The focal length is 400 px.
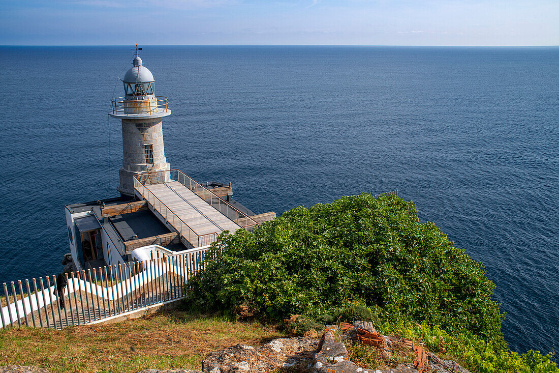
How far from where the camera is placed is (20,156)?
7256 centimetres

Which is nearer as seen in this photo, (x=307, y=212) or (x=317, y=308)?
(x=317, y=308)

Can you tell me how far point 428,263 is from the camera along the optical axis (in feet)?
51.1

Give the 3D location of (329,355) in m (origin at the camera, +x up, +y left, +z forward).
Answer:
(-4.01, -1.19, 9.42)

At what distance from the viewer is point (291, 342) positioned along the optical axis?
11.2 metres

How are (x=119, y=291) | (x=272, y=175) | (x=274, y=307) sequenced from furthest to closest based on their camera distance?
(x=272, y=175) → (x=119, y=291) → (x=274, y=307)

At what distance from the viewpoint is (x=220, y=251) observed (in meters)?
18.3

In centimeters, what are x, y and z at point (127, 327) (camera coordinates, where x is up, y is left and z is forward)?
(-528, 571, 1485)

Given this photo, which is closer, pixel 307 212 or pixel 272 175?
pixel 307 212

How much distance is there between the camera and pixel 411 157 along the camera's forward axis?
76188 mm

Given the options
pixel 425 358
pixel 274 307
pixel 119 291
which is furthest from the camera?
pixel 119 291

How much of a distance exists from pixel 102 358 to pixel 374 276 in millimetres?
9577

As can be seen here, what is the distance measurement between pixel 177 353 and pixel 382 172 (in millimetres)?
60941

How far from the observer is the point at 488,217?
2047 inches

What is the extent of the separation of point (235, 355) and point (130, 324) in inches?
264

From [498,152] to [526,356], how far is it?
76.4 metres

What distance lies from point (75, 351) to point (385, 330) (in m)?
9.20

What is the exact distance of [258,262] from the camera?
596 inches

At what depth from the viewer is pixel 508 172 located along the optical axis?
66.9 meters

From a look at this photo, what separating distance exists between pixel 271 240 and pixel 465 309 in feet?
26.3

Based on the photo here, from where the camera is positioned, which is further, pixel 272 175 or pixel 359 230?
pixel 272 175

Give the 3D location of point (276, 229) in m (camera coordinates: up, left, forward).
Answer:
(-1.76, 0.12, 16.31)

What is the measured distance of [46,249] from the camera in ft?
147
